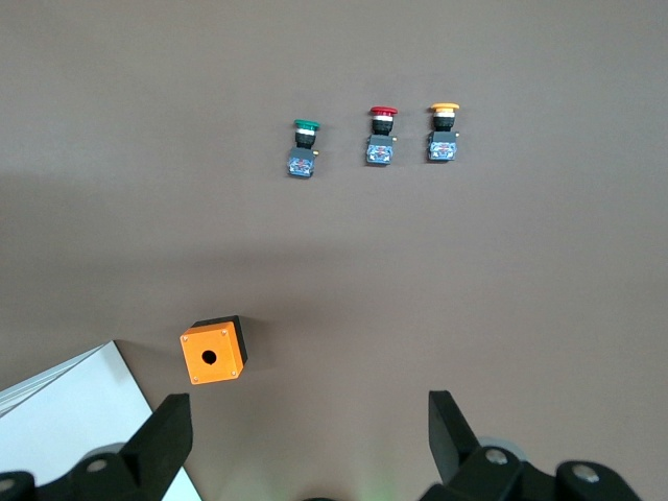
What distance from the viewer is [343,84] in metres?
0.582

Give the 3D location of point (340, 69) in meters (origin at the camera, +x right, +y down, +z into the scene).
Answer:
(0.006, -0.263, 0.579)

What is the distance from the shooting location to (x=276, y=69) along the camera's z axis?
0.581m

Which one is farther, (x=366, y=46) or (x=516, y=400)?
(x=516, y=400)

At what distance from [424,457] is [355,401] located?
15.6cm

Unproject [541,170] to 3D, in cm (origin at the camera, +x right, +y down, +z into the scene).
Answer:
(30.4, -12.1, 59.6)

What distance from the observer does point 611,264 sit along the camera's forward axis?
61.6cm

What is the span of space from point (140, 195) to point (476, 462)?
2.063 feet

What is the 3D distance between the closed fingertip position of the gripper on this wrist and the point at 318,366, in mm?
507

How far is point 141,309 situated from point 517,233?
23.66 inches

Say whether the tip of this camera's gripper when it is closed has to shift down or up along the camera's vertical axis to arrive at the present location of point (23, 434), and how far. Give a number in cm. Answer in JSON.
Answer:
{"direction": "down", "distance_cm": 14.1}

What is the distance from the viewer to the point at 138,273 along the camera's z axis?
0.636 meters

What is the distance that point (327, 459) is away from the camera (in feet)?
2.240

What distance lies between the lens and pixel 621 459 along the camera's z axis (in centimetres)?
67.0

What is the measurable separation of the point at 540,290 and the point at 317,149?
1.330 ft

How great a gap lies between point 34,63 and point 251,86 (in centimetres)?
31.9

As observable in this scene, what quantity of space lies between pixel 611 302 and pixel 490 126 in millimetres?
334

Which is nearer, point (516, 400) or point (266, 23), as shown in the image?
point (266, 23)

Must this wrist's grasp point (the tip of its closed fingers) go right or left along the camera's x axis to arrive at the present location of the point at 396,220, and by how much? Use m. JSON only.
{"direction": "right", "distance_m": 0.101}

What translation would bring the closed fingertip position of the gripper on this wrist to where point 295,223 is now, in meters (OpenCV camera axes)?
(-0.051, -0.103, 0.453)

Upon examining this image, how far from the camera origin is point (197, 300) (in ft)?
2.101

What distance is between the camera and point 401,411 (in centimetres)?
66.5

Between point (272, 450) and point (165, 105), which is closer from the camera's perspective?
point (165, 105)

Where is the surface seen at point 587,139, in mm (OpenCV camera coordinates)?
(367, -165, 586)

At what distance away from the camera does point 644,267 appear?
2.019ft
